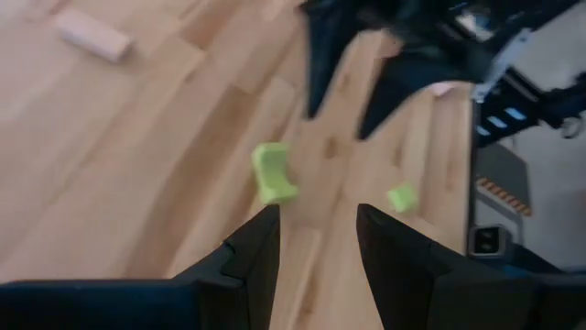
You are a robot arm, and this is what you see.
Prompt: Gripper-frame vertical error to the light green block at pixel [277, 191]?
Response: down: 8.2 cm

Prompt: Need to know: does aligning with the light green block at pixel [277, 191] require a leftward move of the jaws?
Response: yep

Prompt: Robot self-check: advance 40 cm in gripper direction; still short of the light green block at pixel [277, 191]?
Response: nope

